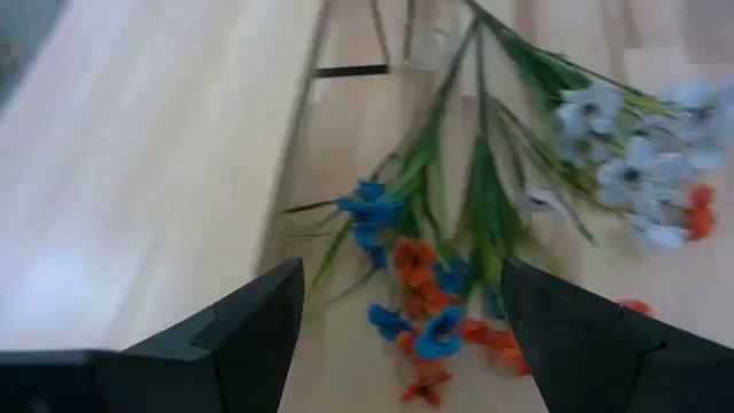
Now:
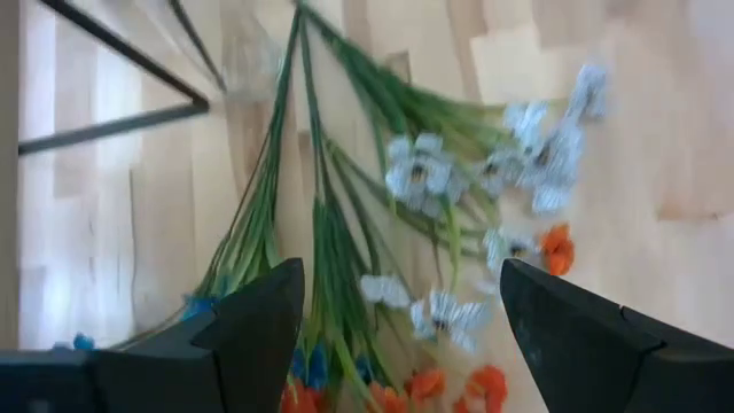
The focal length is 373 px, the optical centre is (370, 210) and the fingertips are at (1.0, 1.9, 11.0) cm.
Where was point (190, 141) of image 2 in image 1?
[369, 91]
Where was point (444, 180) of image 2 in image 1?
[610, 121]
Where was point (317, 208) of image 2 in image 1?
[477, 142]
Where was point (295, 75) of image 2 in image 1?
[466, 57]
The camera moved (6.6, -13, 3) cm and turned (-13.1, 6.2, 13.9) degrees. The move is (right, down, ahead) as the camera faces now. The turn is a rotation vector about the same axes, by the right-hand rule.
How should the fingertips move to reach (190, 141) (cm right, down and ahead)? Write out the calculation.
Same point in image 1: (369, 91)
Lens distortion: small
Corrected for the turn = (369, 91) rotated by (13.1, -6.2, -13.9) degrees = (283, -4)
Parallax in y = -4 - 141 = -145 px
Pixels from centre = -4 - 210 = -214 px
Depth = (focal length · move down - pixels from centre · move ahead) / parallax = (373 · (-13) - (-214) · 3) / (-145) = (-4849 - (-642)) / (-145) = -4207 / (-145) = 29.0 cm
Right of the camera = (x - centre x) · depth / focal length = (190 - 370) · 29.0 / 373 = -14.0 cm
Down from the camera = (y - centre y) · depth / focal length = (141 - 210) · 29.0 / 373 = -5.4 cm
Offset = (right, down, depth) - fingertips = (-14.0, -5.4, 29.0) - (1.0, 1.9, 11.0) = (-15.0, -7.3, 18.0) cm
Between the fingers? no
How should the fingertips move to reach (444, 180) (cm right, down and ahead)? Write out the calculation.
Same point in image 1: (610, 121)
Lens distortion: small
Corrected for the turn = (610, 121) rotated by (13.1, -6.2, -13.9) degrees = (538, -22)
Parallax in y = -22 - 180 = -202 px
Pixels from centre = -22 - 210 = -232 px
Depth = (focal length · move down - pixels from centre · move ahead) / parallax = (373 · (-13) - (-232) · 3) / (-202) = (-4849 - (-696)) / (-202) = -4153 / (-202) = 20.6 cm
Right of the camera = (x - centre x) · depth / focal length = (444 - 370) · 20.6 / 373 = 4.1 cm
Down from the camera = (y - centre y) · depth / focal length = (180 - 210) · 20.6 / 373 = -1.7 cm
Offset = (right, down, depth) - fingertips = (4.1, -1.7, 20.6) - (1.0, 1.9, 11.0) = (3.1, -3.6, 9.6) cm
Between the fingers? no
